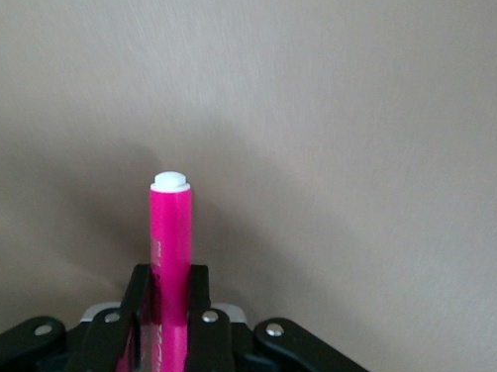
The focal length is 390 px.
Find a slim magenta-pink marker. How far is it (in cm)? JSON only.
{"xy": [169, 194], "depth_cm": 13.6}
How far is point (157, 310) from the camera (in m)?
0.145
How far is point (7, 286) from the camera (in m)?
0.173
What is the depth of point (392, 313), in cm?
17.7
